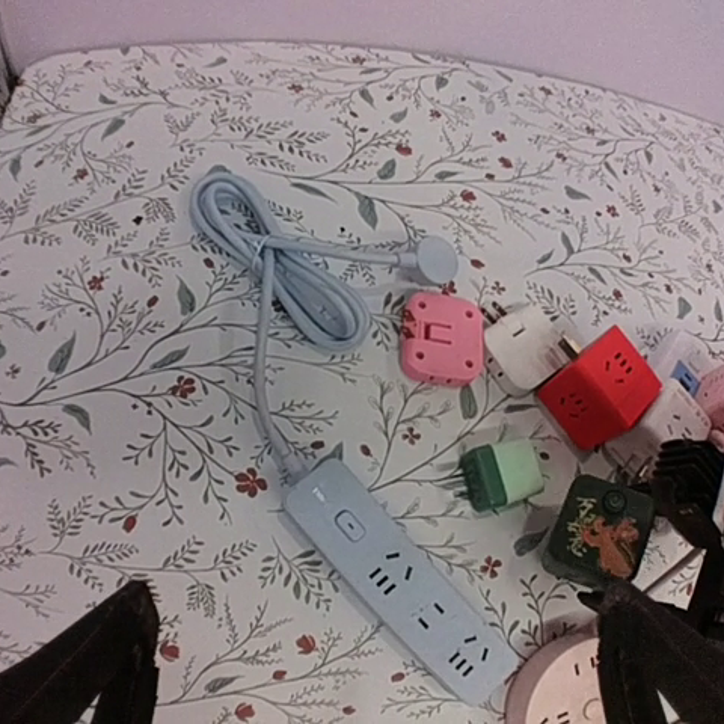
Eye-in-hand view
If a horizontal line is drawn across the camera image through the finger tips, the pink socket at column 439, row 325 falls above it.
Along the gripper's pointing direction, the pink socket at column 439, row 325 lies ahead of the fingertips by 10.8 inches.
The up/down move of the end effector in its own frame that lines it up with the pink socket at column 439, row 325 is 1.8 inches down.
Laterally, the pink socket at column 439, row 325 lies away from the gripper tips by 1.7 inches right.
